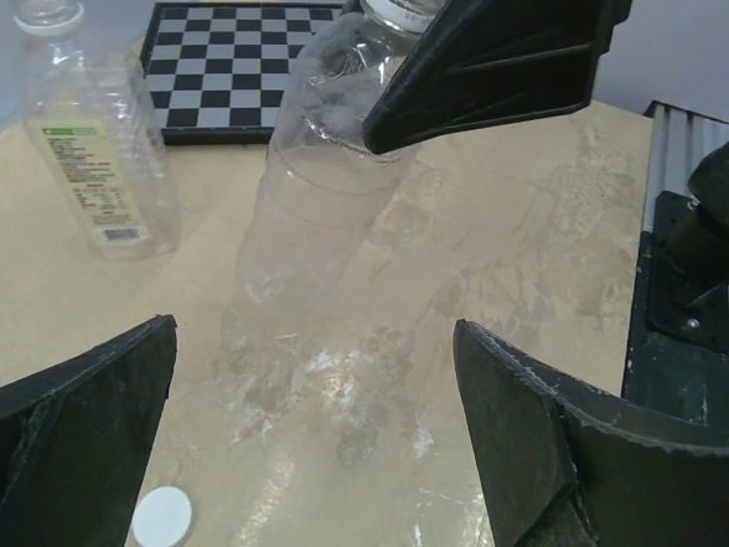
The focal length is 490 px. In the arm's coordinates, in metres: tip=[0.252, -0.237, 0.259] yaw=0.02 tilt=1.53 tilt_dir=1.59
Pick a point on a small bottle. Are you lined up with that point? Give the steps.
Small bottle: pixel (88, 113)
Going straight down, the gripper lands at: (315, 508)
Gap right in the picture ~ -0.160 m
Gap up in the picture ~ 0.209 m
Picture right, in the arm's axes = (cos(yaw), sin(yaw)) = (cos(0.02), sin(0.02)) = (1.000, 0.020)
Picture up, in the arm's axes = (-sin(yaw), cos(yaw)) = (-0.020, 1.000)
Move = gap right * picture right + gap up * picture up = -0.160 * (1.000, 0.020) + 0.209 * (-0.020, 1.000) = (-0.164, 0.206) m
Goal = tip + move = (0.252, -0.237) + (-0.164, 0.206) = (0.088, -0.031) m
Length of the move = sqrt((-0.164)**2 + 0.206**2) = 0.263 m
Lined up (within 0.02 m)? 0.263 >= 0.02, so no
